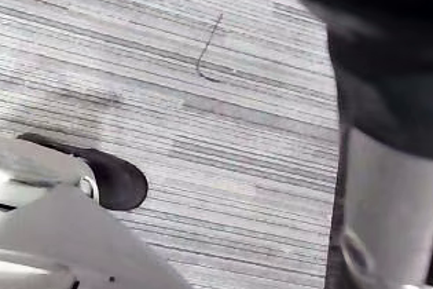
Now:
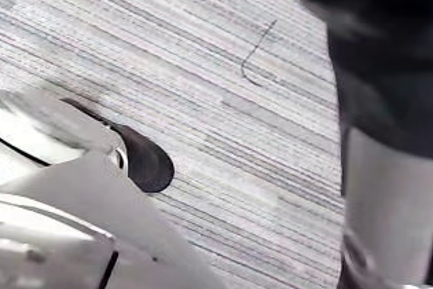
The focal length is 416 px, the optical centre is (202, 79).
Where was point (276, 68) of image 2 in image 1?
[231, 60]
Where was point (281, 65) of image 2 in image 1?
[235, 57]
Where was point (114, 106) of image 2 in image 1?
[75, 131]
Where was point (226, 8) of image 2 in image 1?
[170, 12]
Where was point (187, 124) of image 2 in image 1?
[153, 133]
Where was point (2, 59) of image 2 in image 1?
out of view
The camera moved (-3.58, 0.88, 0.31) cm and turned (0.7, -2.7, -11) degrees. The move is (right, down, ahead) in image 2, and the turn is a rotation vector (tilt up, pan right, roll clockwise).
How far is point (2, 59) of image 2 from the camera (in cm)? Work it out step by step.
Same point in image 1: out of view, so can't triangulate
Depth ≈ 54.9 cm
